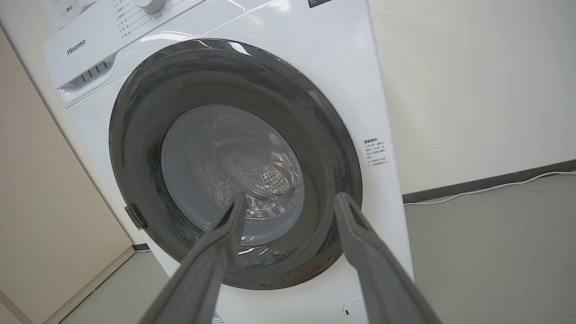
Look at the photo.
Prompt: Pick the farther one: the spot at [189, 190] or the spot at [437, 294].
Response: the spot at [437, 294]

Prompt: The spot at [115, 161] is how far from the camera? Report lengths in inches.
Response: 15.6in

Prompt: Is the camera more than 34in away from the spot at [267, 123]? Yes or no?
Response: no

Prompt: The spot at [330, 249]: more than 32in from the lens or not? Yes or no?
Response: no

Prompt: I'd like the distance from the camera to the spot at [199, 72]. Report lengths in inches.
Response: 11.8in

Prompt: Camera distance of the spot at [266, 90]? Report lengths in inches.
Response: 11.8in

Prompt: how far away is the spot at [199, 72] from the spot at [330, 249]
Report lengths in inches.
Response: 13.1in

